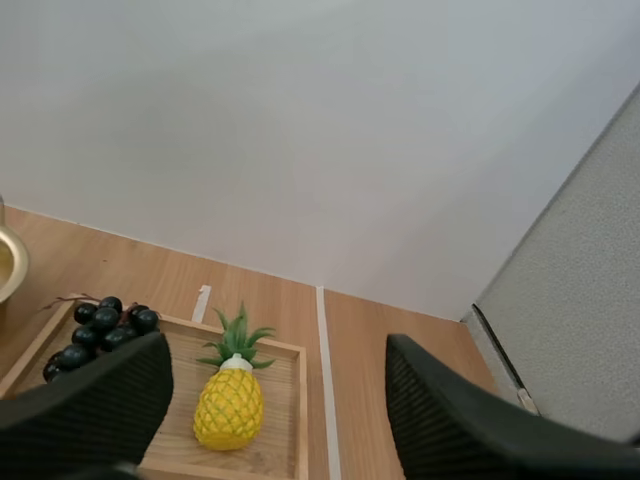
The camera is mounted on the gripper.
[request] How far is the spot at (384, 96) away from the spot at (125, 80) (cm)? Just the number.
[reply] 29.7
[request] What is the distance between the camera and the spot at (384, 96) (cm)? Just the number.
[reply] 46.1
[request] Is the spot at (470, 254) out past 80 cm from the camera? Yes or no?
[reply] no
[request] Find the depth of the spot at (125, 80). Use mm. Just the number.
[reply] 432
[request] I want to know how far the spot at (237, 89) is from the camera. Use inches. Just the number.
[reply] 17.5
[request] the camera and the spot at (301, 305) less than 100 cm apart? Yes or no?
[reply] yes
